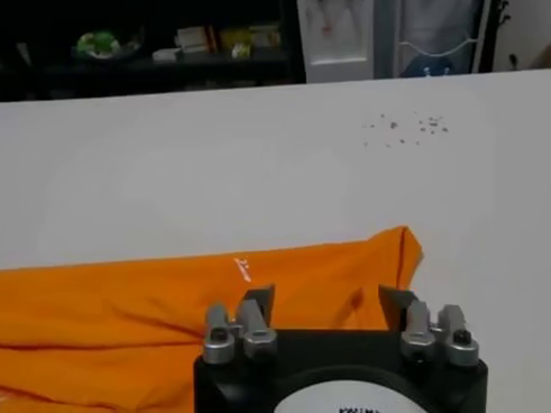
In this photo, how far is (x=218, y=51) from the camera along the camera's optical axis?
1.89 meters

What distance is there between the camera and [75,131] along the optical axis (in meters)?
0.67

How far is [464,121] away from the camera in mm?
492

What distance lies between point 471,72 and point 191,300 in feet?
5.37

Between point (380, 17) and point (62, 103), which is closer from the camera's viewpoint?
point (62, 103)

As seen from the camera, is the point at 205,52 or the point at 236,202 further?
the point at 205,52

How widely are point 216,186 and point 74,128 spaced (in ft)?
1.18

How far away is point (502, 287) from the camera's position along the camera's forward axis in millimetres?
300

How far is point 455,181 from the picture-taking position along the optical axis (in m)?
0.41

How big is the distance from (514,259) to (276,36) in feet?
5.69

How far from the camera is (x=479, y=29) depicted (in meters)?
1.42

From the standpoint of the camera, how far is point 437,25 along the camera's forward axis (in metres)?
1.72

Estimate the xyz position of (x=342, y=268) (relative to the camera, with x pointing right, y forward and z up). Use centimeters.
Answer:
(6.2, 32.9, -5.6)

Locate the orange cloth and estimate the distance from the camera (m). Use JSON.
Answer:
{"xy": [318, 294], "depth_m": 0.305}

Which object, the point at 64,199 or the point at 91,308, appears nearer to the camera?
the point at 91,308

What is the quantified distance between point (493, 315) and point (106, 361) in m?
0.32

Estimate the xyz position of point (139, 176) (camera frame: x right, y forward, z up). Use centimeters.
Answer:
(-18.6, 52.8, 4.1)

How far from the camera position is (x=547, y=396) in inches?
9.23
